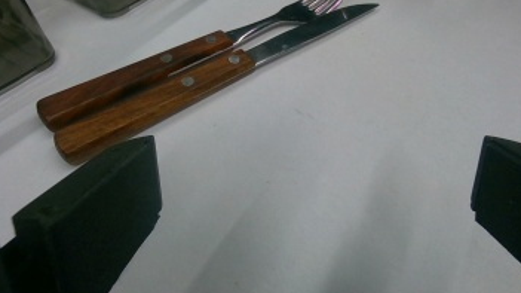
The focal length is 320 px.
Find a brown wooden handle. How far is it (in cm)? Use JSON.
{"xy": [83, 98], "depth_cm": 14.5}
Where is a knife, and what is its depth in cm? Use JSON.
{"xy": [101, 130], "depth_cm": 13.6}
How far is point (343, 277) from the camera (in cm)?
11.8
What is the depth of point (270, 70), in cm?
18.1
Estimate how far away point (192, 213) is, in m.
0.128
